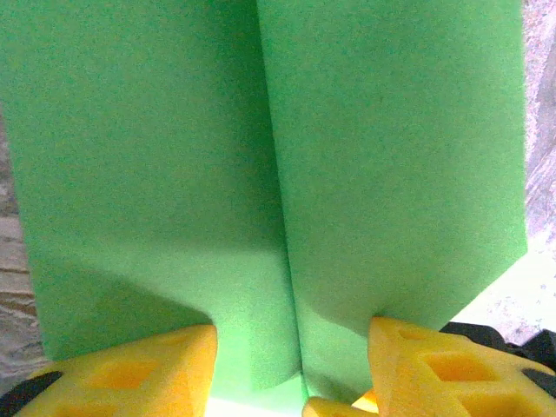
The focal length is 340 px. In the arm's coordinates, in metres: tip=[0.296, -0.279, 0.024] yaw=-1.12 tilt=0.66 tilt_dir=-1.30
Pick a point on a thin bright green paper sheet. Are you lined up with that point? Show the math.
Thin bright green paper sheet: pixel (135, 102)
Spot straight below the gripper: (274, 323)
Error right in the image ≈ -0.023 m
Error up in the image ≈ 0.065 m
Image right, in the arm's axes = (cos(yaw), sin(yaw)) = (cos(-1.12), sin(-1.12)) = (0.436, -0.900)
Image up, in the arm's axes = (-sin(yaw), cos(yaw)) = (0.900, 0.436)
Move = error right × image right + error up × image up = -0.023 × (0.436, -0.900) + 0.065 × (0.900, 0.436) = (0.048, 0.049) m
New position = tip + move = (0.296, -0.279) + (0.048, 0.049) = (0.344, -0.230) m
Length of the move = √(0.048² + 0.049²) = 0.069 m
Lined up (within 0.02 m)? 0.069 ≥ 0.02, so no
